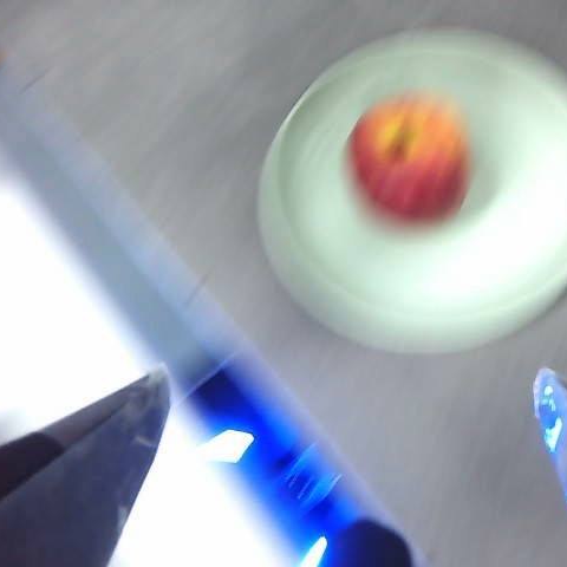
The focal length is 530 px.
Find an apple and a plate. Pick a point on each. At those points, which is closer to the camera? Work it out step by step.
Apple: pixel (409, 147), depth ≈ 29.1 cm
Plate: pixel (450, 284), depth ≈ 32.1 cm
Depths: 29.1 < 32.1
Closer: apple
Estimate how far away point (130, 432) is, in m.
0.087
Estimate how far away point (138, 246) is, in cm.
35.7
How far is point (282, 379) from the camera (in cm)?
32.5
